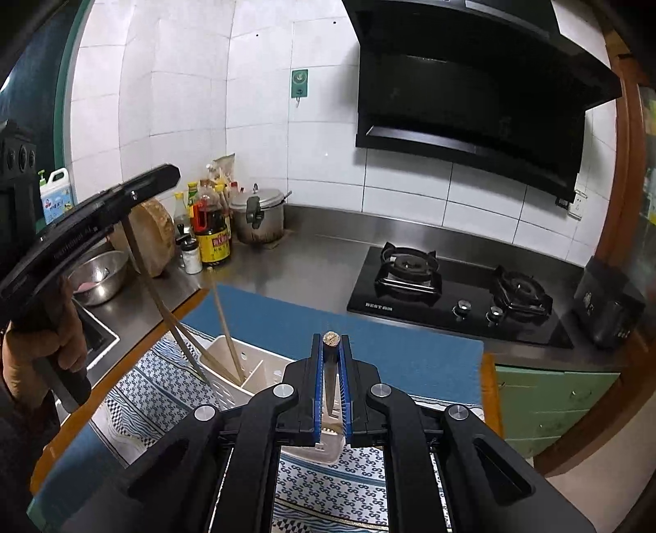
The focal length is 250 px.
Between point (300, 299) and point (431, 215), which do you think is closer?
point (300, 299)

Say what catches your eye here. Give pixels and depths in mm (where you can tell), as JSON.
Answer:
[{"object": "blue mat", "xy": [390, 349], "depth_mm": 481}, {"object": "steel bowl", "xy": [101, 277]}, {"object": "caddy", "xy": [263, 369], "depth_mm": 310}, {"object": "round wooden board", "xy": [158, 230], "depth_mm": 602}, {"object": "pressure cooker", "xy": [258, 217], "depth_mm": 809}, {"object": "long chopstick", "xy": [160, 304]}]

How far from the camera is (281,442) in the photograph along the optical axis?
6.5cm

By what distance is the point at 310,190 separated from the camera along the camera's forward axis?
100.5 cm

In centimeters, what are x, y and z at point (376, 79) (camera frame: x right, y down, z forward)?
(16.8, -66.9, 64.1)

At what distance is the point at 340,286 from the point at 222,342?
0.461m

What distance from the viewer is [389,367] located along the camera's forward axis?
17.71 inches

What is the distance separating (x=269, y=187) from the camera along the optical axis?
1.048 m

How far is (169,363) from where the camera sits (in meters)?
0.421

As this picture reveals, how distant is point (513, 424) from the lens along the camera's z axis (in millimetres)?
590

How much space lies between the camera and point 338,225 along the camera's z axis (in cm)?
102.5

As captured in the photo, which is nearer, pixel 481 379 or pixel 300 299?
pixel 481 379

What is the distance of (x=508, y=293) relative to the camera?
68.0 centimetres

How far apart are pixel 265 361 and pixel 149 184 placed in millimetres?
249

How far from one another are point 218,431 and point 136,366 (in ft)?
1.664

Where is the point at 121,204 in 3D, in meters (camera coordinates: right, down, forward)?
(-0.124, -0.045, 0.110)

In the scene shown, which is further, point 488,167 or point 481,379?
point 488,167

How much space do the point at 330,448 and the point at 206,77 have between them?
125.1 centimetres
